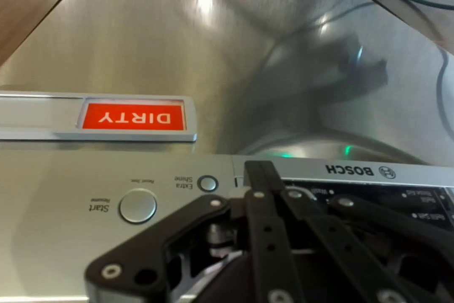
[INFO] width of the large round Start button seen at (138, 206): 2 centimeters
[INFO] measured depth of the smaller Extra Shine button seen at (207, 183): 19 centimeters
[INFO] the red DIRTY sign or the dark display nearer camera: the dark display
